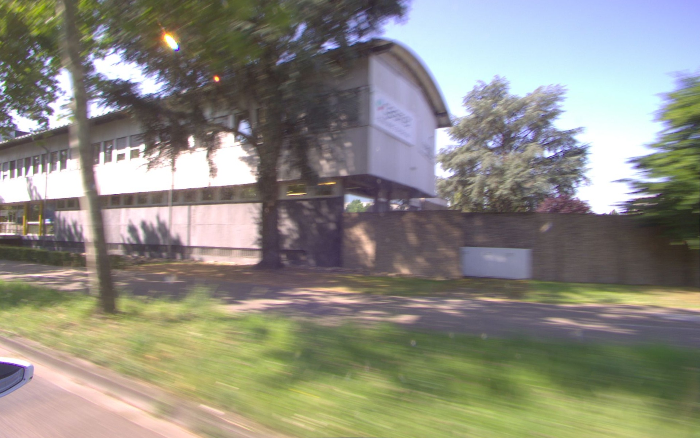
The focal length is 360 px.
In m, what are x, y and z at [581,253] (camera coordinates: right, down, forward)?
(8.14, 0.96, 12.63)

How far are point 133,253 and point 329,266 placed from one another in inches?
579

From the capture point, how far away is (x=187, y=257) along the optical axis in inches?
790

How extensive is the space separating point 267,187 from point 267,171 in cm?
249

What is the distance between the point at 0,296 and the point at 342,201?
10.8m

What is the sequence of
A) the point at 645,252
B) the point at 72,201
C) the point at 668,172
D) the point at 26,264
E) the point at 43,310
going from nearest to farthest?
the point at 43,310, the point at 668,172, the point at 645,252, the point at 26,264, the point at 72,201

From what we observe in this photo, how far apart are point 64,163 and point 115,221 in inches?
306

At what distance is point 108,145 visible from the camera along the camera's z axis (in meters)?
23.9

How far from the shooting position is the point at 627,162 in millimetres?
11562

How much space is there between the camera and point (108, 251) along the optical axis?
5418mm

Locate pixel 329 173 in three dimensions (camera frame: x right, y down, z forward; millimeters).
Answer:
(-906, -2093, 15039)

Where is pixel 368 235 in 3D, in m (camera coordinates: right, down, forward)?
(0.74, 0.40, 14.67)

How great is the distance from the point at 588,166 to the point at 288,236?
3245 cm

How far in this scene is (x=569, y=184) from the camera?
127 feet

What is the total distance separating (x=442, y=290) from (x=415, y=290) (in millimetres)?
824

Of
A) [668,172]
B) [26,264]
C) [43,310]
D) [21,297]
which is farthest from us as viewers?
[26,264]

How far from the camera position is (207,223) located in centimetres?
1937

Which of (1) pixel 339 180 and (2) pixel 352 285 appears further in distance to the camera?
(1) pixel 339 180

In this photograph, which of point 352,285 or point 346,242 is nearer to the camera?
point 352,285

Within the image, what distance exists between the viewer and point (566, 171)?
3440 centimetres

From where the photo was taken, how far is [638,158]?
11467 mm

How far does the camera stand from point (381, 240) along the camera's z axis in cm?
1434

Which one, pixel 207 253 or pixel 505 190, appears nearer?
pixel 207 253
